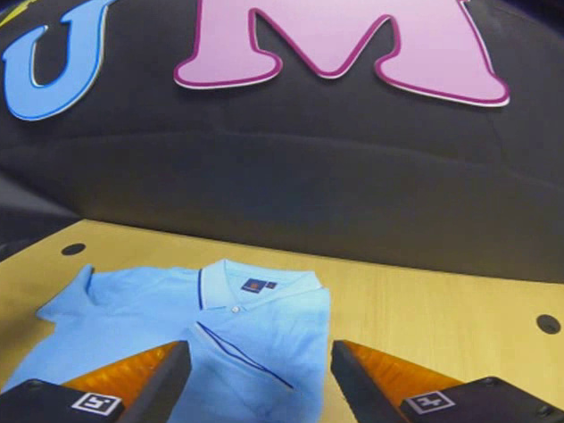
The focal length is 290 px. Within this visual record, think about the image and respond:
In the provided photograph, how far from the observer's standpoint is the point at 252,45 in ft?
0.912

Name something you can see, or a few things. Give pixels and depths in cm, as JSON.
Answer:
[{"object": "shirt", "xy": [222, 370], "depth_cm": 24.6}]

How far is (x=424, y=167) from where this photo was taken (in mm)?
333

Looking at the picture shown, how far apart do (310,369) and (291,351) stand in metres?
0.035

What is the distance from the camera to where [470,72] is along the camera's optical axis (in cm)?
23.5

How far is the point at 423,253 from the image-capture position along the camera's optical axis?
1.415 ft

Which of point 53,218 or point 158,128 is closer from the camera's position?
point 158,128

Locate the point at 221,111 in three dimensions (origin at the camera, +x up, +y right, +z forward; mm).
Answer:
(150, -76, 345)

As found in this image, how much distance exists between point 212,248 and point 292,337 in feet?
0.854

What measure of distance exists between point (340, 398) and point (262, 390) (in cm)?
8.2

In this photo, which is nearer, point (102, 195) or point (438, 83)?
point (438, 83)

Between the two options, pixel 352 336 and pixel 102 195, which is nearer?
pixel 352 336

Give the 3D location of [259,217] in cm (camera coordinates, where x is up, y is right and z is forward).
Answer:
(-1.0, -3.6, 45.6)

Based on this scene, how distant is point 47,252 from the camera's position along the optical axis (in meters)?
0.453

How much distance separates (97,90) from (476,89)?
20.84 inches

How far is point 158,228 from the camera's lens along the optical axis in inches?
21.06

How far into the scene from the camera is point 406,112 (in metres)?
0.292

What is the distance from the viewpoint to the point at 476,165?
0.309m
